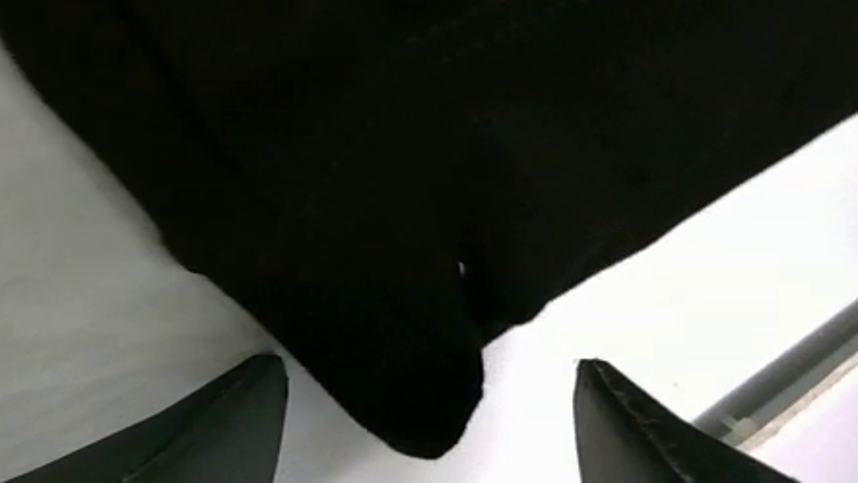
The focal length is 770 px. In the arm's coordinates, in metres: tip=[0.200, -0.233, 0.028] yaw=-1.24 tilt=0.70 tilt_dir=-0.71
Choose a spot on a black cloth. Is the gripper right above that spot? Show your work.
Black cloth: at (410, 68)
Going straight down, the gripper lands at: (399, 350)
Error right in the picture ≈ 0.008 m
Error up in the picture ≈ 0.055 m
Picture right, in the arm's axes = (cos(yaw), sin(yaw)) = (cos(-1.24), sin(-1.24)) = (0.325, -0.946)
Picture up, in the arm's axes = (-sin(yaw), cos(yaw)) = (0.946, 0.325)
Move = error right × picture right + error up × picture up = 0.008 × (0.325, -0.946) + 0.055 × (0.946, 0.325) = (0.055, 0.010) m
Target = tip + move = (0.200, -0.233) + (0.055, 0.010) = (0.255, -0.223) m
Distance to move = √(0.055² + 0.010²) = 0.056 m
Lined up (within 0.02 m)? 0.056 ≥ 0.02, so no
